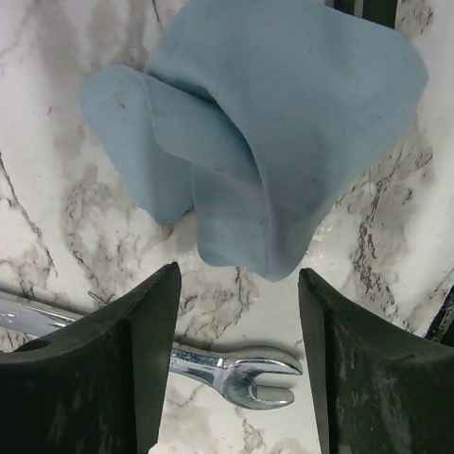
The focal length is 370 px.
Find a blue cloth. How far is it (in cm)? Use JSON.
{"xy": [259, 123], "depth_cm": 10.7}
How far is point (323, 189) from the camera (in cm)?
11.6
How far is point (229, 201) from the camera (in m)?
0.136
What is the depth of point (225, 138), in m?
0.107
